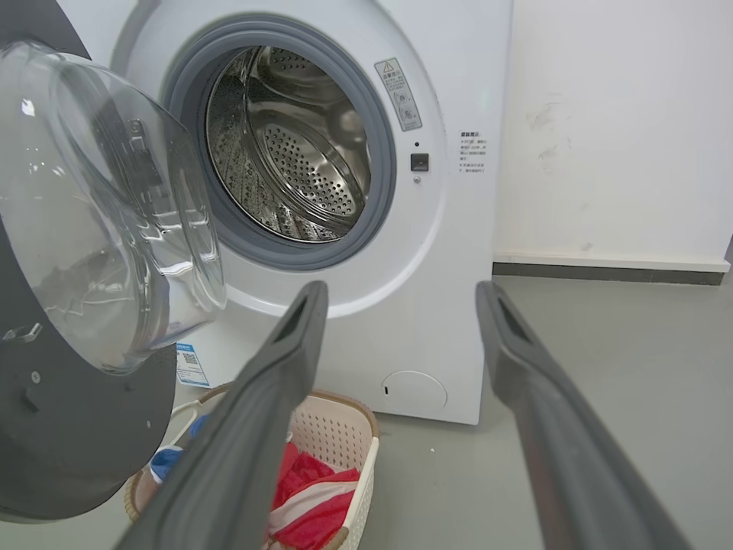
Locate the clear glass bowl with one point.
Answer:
(101, 206)

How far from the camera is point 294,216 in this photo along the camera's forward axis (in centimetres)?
93.1

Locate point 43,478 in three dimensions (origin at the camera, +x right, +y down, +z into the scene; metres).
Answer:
(-0.191, 0.121, 0.229)

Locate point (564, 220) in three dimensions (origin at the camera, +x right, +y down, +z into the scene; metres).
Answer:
(0.545, -0.152, 1.003)

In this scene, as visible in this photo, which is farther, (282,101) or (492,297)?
(282,101)

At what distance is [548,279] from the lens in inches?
42.90

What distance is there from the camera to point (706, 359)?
0.752 m

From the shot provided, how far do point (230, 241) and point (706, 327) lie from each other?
107.0 centimetres

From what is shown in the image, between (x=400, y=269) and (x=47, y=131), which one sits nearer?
(x=47, y=131)

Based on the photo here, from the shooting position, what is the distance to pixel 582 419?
0.064 meters

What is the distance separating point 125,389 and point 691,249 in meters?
1.249

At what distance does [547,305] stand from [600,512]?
3.395 feet

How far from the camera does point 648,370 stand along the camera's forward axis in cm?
75.0

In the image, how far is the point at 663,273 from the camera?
990 millimetres

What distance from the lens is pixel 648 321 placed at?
882mm

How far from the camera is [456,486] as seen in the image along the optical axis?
1.950ft

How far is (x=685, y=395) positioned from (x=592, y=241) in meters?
0.464

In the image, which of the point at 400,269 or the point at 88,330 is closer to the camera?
the point at 88,330
